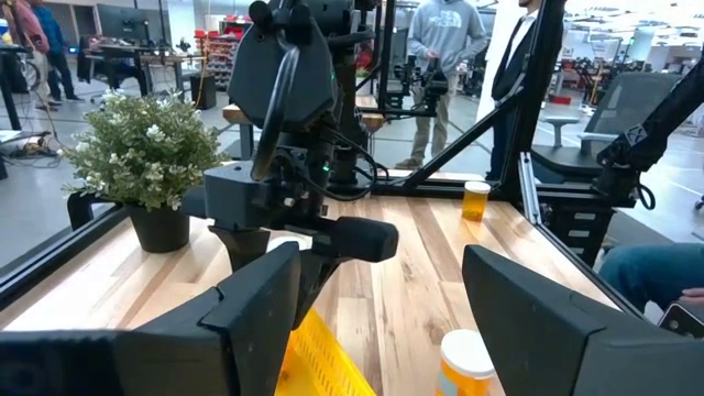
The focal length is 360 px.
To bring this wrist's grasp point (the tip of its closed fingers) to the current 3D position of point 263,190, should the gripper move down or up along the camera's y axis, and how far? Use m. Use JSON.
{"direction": "up", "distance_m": 0.026}

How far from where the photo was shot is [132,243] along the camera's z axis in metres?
0.51

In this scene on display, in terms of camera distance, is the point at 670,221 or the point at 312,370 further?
the point at 670,221

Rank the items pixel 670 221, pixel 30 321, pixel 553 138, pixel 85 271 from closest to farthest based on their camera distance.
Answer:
1. pixel 30 321
2. pixel 85 271
3. pixel 553 138
4. pixel 670 221

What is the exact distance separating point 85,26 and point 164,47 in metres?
0.84

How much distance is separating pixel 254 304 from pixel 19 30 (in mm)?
4518

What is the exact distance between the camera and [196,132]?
0.44 metres

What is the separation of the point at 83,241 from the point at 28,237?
215.6 centimetres

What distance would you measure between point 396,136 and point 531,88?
3160mm

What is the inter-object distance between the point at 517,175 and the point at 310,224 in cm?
58.5

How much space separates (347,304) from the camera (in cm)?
42.2

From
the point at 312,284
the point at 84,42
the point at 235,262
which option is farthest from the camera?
the point at 84,42

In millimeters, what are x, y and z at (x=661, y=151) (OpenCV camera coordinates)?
(611, -99, 700)

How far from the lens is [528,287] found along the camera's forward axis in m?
0.08

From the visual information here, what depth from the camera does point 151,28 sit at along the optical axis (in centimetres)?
377.5

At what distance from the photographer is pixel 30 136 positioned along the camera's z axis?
3.27 m

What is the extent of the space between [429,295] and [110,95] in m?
0.46

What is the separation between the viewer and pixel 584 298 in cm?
7.1

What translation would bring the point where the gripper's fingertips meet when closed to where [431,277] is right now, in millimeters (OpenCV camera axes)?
(94, 85, 372)

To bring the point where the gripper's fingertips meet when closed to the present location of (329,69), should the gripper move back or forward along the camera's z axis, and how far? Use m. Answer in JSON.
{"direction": "forward", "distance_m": 0.102}

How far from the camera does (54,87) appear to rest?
11.851ft

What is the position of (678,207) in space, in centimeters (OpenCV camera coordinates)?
(279.7, 5.5, 304.2)

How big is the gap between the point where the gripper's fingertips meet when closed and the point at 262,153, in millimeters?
122

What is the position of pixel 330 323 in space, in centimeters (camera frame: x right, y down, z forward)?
(-2.6, 13.4, 38.9)

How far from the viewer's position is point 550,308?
0.07 m

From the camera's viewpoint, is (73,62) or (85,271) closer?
(85,271)

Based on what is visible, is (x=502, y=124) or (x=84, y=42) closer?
(x=502, y=124)
